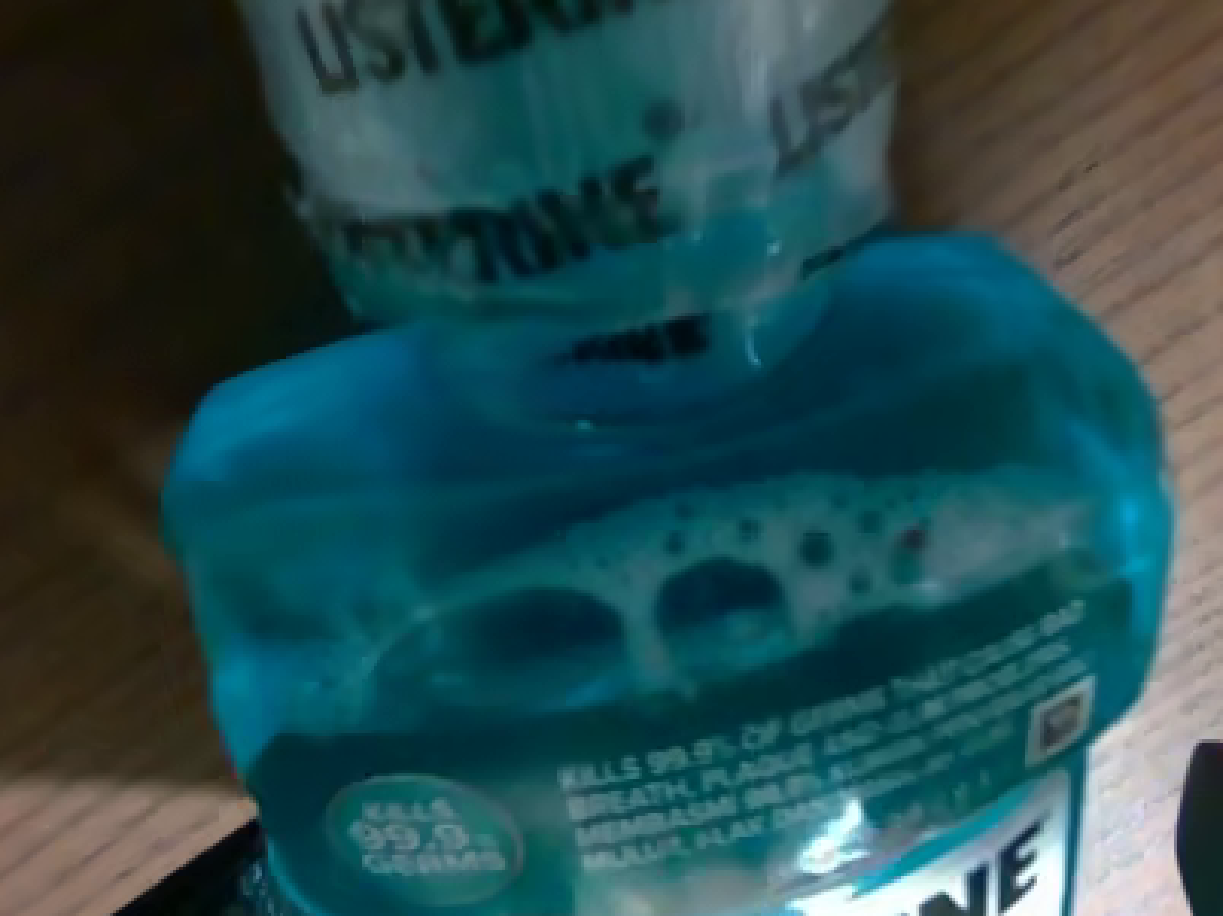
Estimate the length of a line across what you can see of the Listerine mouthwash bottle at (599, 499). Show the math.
Actual size ≈ 6.6 cm
Edges: (168, 499), (1166, 499)
Size in pixels = 1166 - 168 = 998 px
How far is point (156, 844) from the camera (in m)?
0.102
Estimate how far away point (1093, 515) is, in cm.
6.4
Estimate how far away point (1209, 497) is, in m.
0.111
